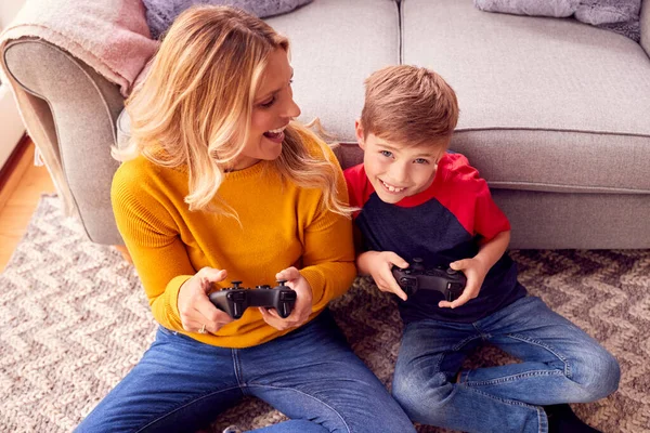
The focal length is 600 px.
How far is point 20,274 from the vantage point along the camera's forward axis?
1435mm

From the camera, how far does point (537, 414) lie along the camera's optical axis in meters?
1.04

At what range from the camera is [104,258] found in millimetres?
1469

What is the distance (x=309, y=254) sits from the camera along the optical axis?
108cm

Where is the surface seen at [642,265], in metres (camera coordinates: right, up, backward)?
(0.73, -0.11, -1.37)

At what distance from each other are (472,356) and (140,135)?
0.77 metres

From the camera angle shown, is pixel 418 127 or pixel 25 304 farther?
pixel 25 304

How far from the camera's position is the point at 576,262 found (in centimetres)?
139

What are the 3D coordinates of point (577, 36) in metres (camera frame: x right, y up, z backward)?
(0.56, 0.40, -1.34)

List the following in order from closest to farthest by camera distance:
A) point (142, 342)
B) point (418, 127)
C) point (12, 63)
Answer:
point (418, 127), point (12, 63), point (142, 342)

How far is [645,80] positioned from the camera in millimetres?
1204

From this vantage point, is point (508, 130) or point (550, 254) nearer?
point (508, 130)

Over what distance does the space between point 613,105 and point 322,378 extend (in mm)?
742

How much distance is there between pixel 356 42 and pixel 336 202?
0.51 m

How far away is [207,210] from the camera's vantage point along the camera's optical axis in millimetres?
945

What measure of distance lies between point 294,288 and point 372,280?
479 mm

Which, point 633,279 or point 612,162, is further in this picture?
point 633,279

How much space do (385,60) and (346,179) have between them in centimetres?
34

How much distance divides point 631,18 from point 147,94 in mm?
1114

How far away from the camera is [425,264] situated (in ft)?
3.62

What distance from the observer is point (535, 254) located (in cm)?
142

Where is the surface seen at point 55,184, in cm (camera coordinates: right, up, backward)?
(-59, 7, -132)

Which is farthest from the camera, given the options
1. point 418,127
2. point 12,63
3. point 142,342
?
point 142,342
